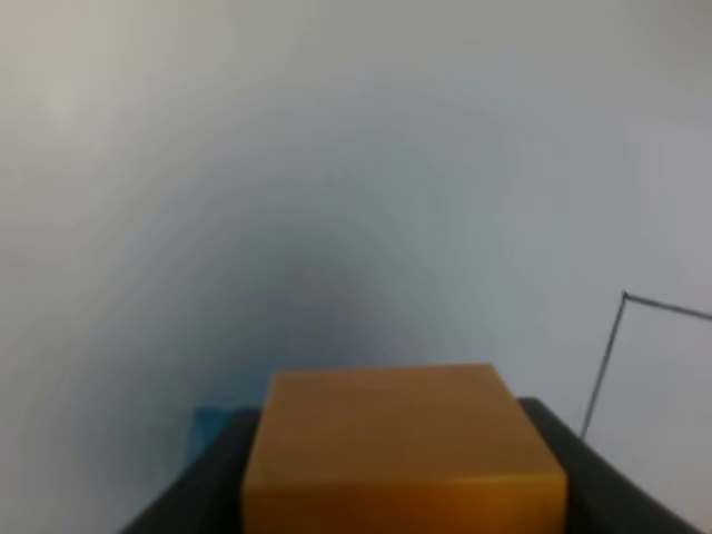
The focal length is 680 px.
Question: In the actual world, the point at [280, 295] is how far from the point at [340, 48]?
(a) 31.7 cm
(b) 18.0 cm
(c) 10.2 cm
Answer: (c)

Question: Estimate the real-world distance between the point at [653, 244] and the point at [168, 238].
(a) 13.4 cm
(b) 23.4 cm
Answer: (b)

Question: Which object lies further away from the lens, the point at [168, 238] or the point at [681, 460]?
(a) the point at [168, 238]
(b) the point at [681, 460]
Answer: (a)

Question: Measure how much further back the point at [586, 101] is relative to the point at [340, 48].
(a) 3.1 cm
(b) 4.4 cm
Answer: (b)

